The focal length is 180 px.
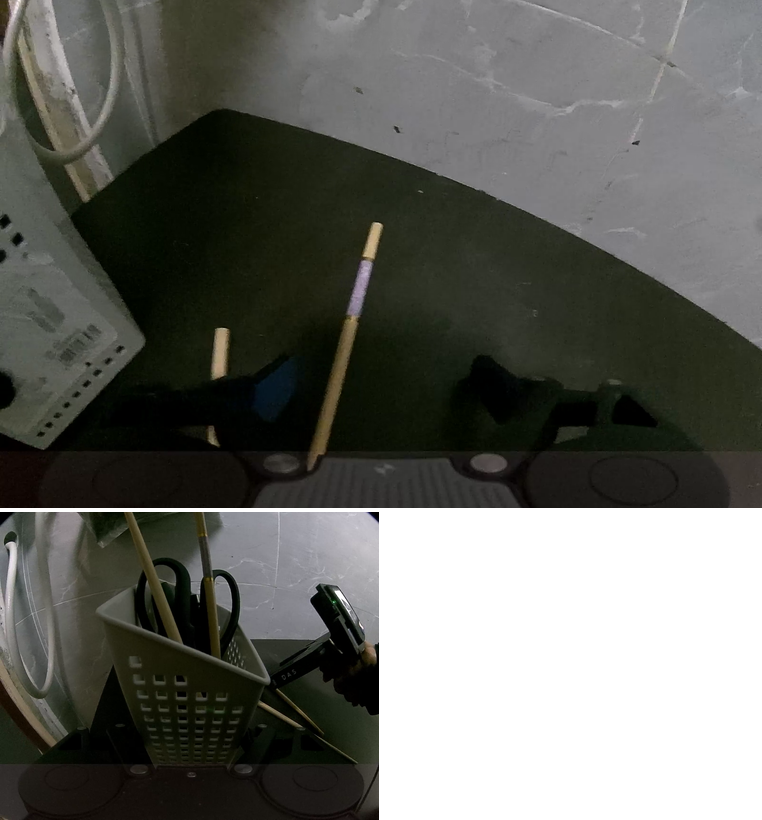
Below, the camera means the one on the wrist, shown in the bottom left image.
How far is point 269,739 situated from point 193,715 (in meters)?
0.041

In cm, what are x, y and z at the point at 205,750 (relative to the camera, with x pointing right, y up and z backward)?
(0.9, -4.8, -10.2)

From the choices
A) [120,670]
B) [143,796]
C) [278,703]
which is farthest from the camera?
[278,703]

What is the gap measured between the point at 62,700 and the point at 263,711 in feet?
1.842

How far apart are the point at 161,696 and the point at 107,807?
5.5 cm

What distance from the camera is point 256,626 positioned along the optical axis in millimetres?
425

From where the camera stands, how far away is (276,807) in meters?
0.036

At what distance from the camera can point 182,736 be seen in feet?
0.319

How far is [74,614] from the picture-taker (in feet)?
1.113

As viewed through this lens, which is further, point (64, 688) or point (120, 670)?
point (64, 688)

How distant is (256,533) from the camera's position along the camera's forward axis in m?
0.280

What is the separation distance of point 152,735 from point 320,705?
0.958ft

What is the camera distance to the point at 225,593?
1.200 ft

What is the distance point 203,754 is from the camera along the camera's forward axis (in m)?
0.105

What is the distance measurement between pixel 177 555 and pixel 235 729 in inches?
13.73

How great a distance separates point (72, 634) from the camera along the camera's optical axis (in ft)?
1.201

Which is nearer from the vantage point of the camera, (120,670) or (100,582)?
(120,670)

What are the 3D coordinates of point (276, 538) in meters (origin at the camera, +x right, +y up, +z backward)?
(0.199, 0.316, -0.285)

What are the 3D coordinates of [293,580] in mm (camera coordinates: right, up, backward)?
(263, 238, -353)

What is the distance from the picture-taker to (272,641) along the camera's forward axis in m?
0.434

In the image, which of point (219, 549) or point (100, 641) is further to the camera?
point (100, 641)

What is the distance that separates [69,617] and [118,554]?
0.627ft

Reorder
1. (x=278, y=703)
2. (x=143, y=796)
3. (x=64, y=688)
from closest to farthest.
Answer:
(x=143, y=796)
(x=278, y=703)
(x=64, y=688)
